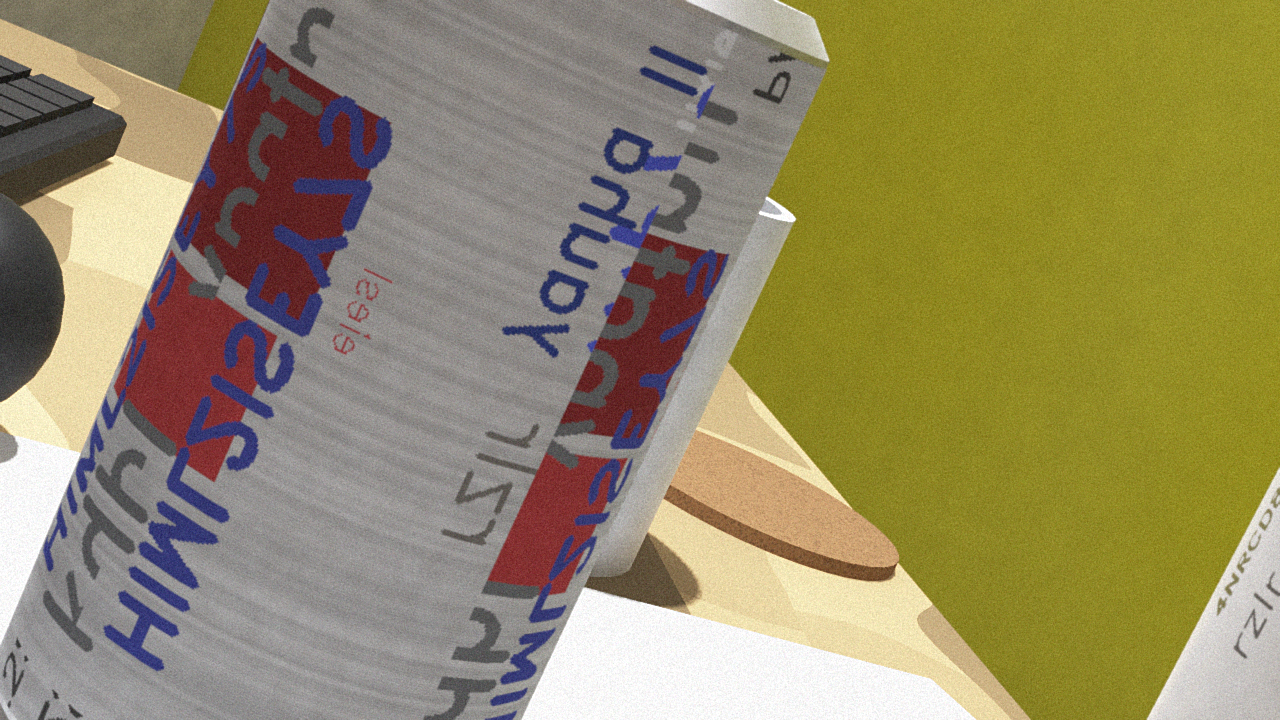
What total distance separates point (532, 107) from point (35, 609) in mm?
91

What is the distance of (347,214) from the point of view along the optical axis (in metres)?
0.249

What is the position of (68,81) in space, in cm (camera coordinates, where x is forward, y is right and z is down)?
(73.0, -18.9, -9.2)

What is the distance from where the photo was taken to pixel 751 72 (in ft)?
0.830

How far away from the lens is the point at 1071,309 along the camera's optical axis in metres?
3.304

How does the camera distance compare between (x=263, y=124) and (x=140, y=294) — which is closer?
(x=263, y=124)

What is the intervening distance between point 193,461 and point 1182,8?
3162 mm

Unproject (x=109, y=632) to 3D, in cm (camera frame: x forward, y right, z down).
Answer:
(26.2, -6.3, 3.2)

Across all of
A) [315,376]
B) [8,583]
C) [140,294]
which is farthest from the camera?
[140,294]

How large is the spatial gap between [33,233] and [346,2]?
5.22 inches

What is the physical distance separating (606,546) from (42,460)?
12.4 cm

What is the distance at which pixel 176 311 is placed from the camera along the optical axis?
0.861ft

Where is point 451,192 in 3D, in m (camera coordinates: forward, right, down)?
(0.246, -0.021, -0.019)

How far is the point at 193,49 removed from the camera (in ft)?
14.982

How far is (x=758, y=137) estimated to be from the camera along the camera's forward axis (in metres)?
0.259

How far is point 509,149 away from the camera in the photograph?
0.804 feet

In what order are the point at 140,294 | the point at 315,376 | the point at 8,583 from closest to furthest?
the point at 315,376 → the point at 8,583 → the point at 140,294

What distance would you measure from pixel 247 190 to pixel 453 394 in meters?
0.034

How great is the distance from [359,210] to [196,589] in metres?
0.049

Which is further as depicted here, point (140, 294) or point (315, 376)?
point (140, 294)

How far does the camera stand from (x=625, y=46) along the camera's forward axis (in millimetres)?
244

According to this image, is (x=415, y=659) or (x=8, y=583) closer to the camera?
(x=415, y=659)

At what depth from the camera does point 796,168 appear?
3.632 metres
